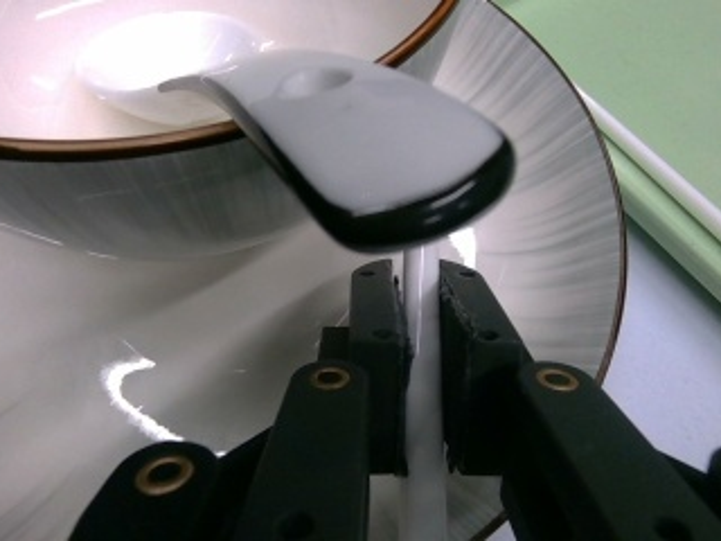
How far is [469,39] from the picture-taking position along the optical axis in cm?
14.2

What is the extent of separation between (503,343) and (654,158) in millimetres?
117

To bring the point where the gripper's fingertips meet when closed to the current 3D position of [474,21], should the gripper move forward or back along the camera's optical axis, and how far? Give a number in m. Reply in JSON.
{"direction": "forward", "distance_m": 0.028}

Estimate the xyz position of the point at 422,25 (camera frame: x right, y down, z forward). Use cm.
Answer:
(0.9, -3.4, 6.8)

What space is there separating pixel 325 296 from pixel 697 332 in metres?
0.103

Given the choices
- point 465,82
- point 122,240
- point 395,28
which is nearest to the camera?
point 122,240

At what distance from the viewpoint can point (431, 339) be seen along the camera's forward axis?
86mm

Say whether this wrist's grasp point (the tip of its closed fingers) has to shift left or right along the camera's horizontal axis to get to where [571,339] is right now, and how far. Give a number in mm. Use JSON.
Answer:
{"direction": "right", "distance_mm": 32}

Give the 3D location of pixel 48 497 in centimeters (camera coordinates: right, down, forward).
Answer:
(-6.1, 4.4, 9.5)

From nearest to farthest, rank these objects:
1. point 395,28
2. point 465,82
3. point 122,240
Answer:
1. point 122,240
2. point 395,28
3. point 465,82

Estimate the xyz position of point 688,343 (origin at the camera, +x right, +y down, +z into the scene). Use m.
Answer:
(0.089, 0.020, 0.131)

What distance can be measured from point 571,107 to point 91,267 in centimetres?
12.7

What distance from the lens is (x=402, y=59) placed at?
0.065 meters

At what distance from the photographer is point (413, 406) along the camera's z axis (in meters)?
0.080

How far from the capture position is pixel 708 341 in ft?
0.431

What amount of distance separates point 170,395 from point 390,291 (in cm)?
5.7

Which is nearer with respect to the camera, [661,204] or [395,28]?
[395,28]

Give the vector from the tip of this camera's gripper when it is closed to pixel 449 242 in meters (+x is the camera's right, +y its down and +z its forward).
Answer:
(0.012, -0.014, 0.018)

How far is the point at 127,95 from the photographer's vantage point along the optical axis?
0.415ft

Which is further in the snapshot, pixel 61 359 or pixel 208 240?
pixel 61 359

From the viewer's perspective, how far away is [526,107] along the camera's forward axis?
5.25 inches

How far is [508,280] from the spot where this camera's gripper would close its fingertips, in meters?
0.027

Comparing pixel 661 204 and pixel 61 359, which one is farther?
pixel 661 204

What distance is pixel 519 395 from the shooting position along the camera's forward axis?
6.7cm

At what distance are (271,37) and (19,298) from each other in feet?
0.304

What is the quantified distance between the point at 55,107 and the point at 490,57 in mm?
116

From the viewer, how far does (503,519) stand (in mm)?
68
